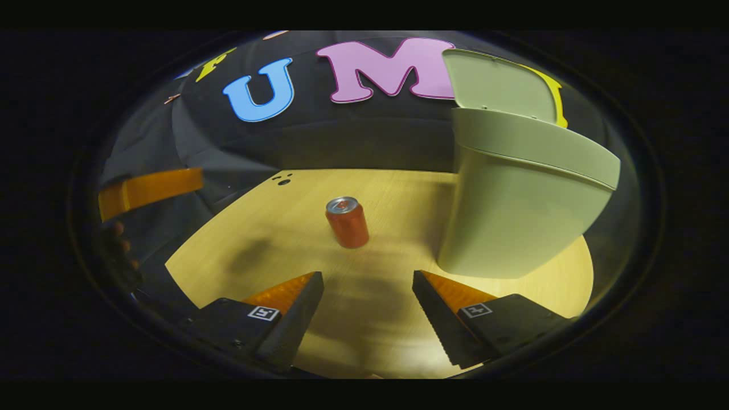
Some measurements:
The can is roughly 5.9 centimeters across.
The table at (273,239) has a depth from the camera of 36.7 centimeters.
Taking depth into account, the can at (347,222) and the table are 21.7 centimeters apart.
